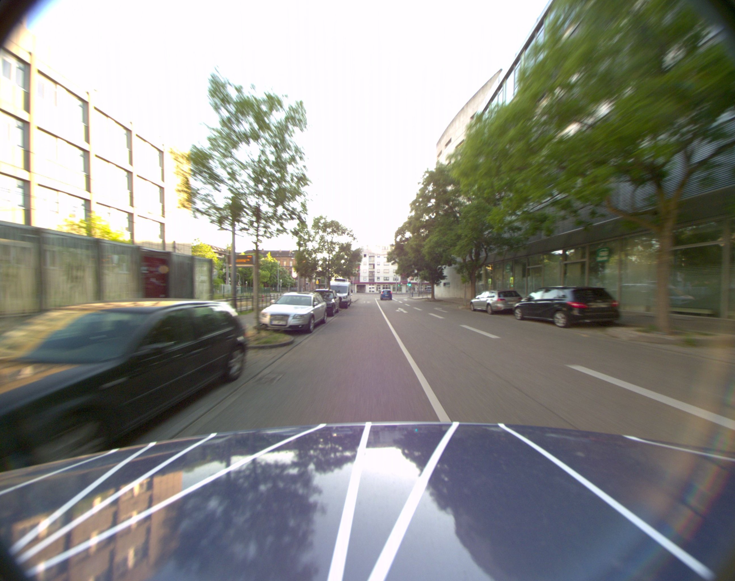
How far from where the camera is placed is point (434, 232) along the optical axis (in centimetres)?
1816

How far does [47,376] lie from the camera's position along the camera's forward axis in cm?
232

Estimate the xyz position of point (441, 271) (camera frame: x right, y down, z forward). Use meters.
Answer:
(10.14, -3.09, 36.18)

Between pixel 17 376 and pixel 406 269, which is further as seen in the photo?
pixel 406 269

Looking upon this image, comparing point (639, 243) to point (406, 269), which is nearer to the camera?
point (639, 243)

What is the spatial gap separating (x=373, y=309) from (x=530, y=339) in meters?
14.5

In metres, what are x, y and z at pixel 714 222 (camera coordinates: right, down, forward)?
(11.97, -2.44, 8.95)

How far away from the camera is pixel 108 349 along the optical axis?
119 inches

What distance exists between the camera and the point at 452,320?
44.7ft

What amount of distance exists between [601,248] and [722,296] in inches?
241

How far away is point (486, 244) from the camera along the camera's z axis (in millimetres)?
17323

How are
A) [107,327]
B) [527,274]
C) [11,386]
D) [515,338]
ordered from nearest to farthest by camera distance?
[11,386] < [107,327] < [515,338] < [527,274]

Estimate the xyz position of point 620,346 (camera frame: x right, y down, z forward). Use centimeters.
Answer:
(683, 145, 702)

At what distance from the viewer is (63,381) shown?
2.30m

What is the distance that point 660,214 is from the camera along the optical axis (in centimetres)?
699

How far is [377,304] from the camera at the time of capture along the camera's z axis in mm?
29193

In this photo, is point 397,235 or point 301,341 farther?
point 397,235

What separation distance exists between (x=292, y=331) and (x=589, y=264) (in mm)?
16001

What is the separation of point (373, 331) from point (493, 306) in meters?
8.25

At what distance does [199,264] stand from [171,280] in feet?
7.28

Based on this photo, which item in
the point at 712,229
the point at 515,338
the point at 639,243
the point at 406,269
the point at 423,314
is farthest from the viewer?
the point at 406,269

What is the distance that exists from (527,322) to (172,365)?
541 inches

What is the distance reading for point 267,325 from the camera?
8520mm
